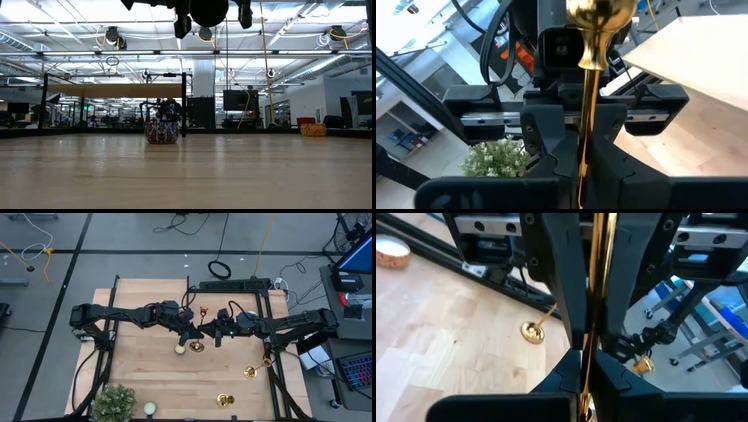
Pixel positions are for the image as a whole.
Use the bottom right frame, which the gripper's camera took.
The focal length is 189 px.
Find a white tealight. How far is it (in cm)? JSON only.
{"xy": [390, 252], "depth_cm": 35.1}
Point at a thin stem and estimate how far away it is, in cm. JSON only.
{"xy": [588, 349], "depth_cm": 8.7}
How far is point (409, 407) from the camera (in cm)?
25.3
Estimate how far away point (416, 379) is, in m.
0.28
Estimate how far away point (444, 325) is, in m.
0.35
